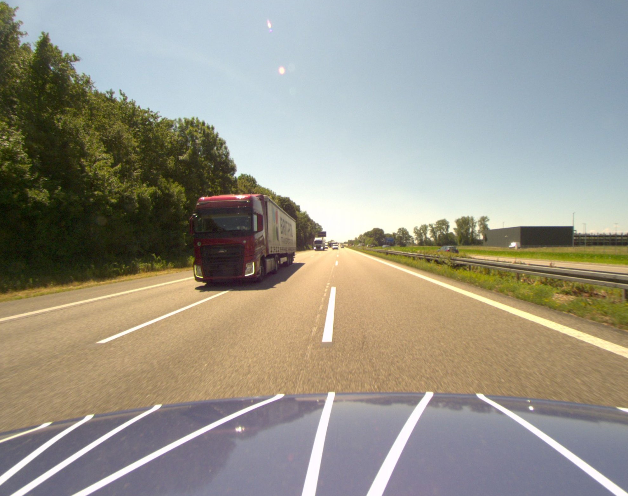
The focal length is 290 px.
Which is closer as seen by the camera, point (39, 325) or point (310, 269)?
point (39, 325)

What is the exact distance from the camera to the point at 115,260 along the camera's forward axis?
20166 millimetres

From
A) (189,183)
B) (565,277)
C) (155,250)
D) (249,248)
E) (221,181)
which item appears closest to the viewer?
(565,277)

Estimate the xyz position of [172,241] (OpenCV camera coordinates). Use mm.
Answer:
(-12249, -521, 26186)

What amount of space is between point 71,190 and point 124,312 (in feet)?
45.1

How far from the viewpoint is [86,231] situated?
2049 cm

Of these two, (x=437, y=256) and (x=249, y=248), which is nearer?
(x=249, y=248)

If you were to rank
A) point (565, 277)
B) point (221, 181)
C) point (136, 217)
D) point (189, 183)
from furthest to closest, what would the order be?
point (221, 181) → point (189, 183) → point (136, 217) → point (565, 277)

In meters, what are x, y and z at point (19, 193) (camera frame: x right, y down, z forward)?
(-13.25, -2.48, 14.00)

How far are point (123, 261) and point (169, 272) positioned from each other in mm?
3103

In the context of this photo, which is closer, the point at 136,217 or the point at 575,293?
the point at 575,293

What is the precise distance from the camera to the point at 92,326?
265 inches

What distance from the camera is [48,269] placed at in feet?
50.2

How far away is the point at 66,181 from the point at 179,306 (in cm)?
1405

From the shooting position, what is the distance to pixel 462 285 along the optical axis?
404 inches

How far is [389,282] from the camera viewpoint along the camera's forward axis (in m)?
11.8

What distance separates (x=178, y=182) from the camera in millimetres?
31684

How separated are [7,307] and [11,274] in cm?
609

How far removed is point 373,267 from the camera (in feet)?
64.3

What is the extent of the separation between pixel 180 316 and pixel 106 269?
46.1 feet

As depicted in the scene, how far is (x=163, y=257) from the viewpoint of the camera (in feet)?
79.5

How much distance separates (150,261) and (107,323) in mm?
17359

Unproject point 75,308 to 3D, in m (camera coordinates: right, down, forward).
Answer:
(-6.95, 1.78, 8.96)
